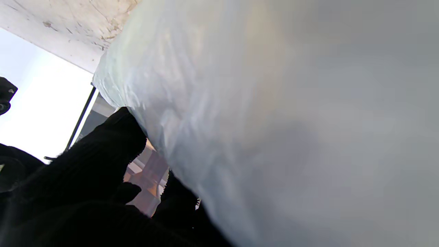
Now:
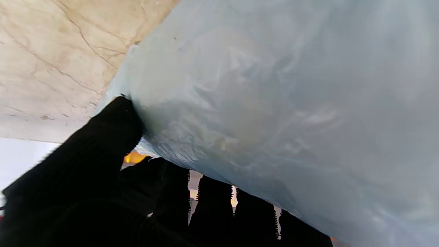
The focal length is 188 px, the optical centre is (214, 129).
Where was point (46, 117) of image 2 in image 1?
[49, 25]
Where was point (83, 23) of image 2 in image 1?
out of view
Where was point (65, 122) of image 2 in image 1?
[68, 39]
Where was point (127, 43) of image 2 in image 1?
out of view
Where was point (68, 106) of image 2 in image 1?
[74, 23]
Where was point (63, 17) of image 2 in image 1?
out of view
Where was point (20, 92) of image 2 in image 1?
out of view
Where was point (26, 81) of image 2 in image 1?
out of view
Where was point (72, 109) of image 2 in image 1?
[78, 27]
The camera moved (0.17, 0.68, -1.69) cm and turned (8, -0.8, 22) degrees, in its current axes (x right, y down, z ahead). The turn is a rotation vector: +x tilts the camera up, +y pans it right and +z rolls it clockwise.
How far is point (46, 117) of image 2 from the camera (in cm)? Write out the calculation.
Match in image 1: (49, 25)
Lens distortion: small
With the camera's turn undone = (49, 25) rotated by (-8, 0.8, -22) degrees = (40, 121)
Disparity in x = 40 - 46 = -6 px, too small to triangulate
Depth ≈ 34.9 cm
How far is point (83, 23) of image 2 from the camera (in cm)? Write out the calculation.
Match in image 1: out of view, so can't triangulate
Depth ≈ 12.1 cm
